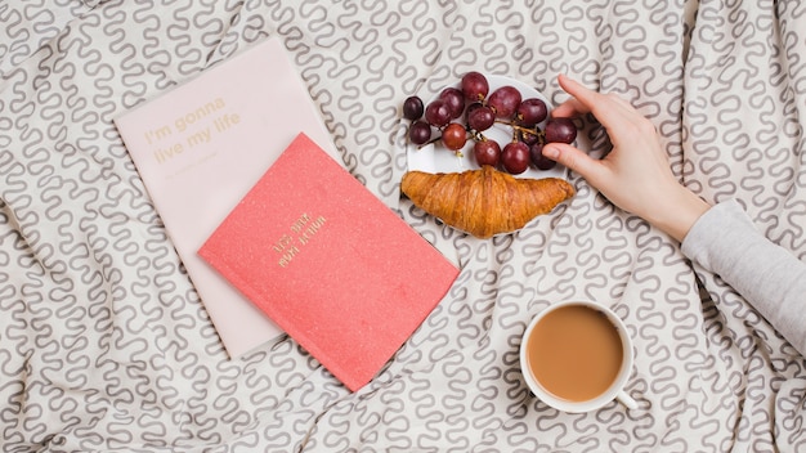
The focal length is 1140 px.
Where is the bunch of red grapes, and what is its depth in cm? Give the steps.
Position in the image: (480, 117)
Opposite edges: (403, 107), (574, 139)
Apparent span = √((574 − 403)² + (139 − 107)²) = 174 px
True span ≈ 13.7 cm
Depth = focal length × true span / apparent span = 1140 × 13.7 / 174 = 89.8 cm
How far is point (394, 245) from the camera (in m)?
0.91
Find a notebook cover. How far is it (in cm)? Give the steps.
Position in the image: (220, 164)
Opposite edges: (228, 351), (231, 58)
Apparent span = √((231 − 228)² + (351 − 58)²) = 293 px
True span ≈ 23.8 cm
Depth = focal length × true span / apparent span = 1140 × 23.8 / 293 = 92.6 cm
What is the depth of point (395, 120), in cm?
92.0
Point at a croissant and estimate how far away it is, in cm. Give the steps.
Position in the image: (484, 198)
Opposite edges: (401, 189), (572, 196)
Apparent span = √((572 − 401)² + (196 − 189)²) = 171 px
True span ≈ 13.2 cm
Depth = focal length × true span / apparent span = 1140 × 13.2 / 171 = 88.0 cm
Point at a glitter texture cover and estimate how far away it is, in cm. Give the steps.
Position in the image: (330, 263)
Opposite edges: (250, 191), (410, 335)
Apparent span = √((410 − 250)² + (335 − 191)²) = 215 px
True span ≈ 17.2 cm
Depth = focal length × true span / apparent span = 1140 × 17.2 / 215 = 91.2 cm
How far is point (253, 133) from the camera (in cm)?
92.5
